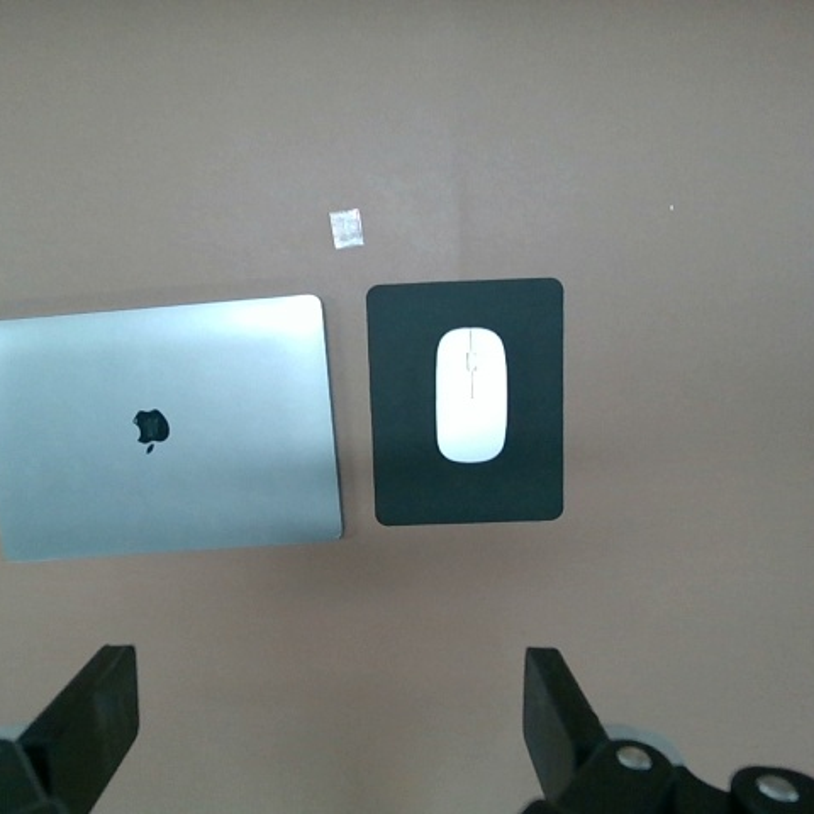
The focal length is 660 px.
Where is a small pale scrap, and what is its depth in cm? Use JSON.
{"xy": [346, 229], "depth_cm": 53.8}
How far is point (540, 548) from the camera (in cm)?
57.6
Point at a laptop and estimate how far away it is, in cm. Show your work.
Position in the image: (148, 428)
Edges: (144, 310), (164, 550)
Size in pixels = sqrt((164 - 144)^2 + (550 - 310)^2) = 241 px
True size ≈ 20.8 cm
Distance from the camera = focal length * true size / size in pixels = 660 * 20.8 / 241 = 57.0 cm
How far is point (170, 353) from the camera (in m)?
0.55
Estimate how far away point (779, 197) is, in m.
0.53
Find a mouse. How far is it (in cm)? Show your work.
Position in the image: (472, 360)
Edges: (471, 328), (471, 462)
Size in pixels = 462 - 328 = 134 px
True size ≈ 11.4 cm
Distance from the camera = focal length * true size / size in pixels = 660 * 11.4 / 134 = 56.1 cm
